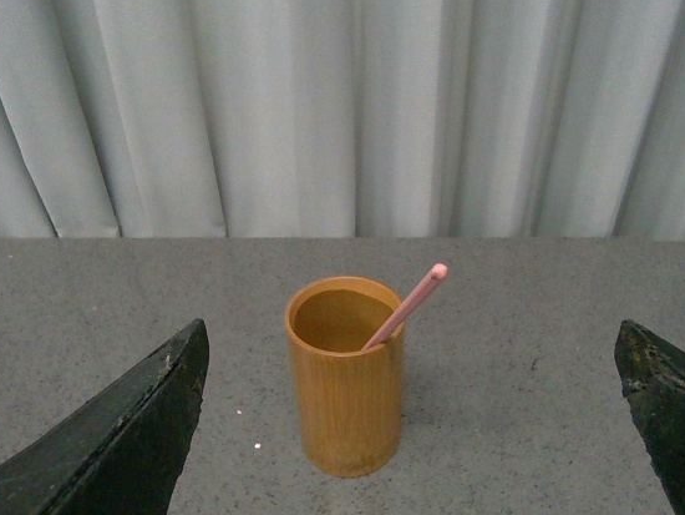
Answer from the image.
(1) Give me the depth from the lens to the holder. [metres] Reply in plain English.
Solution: Approximately 0.321 m.
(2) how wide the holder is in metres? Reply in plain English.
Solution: roughly 0.075 m
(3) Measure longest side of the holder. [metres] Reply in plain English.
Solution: Maybe 0.149 m.
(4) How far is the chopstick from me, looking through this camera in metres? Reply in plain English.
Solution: Roughly 0.275 m.
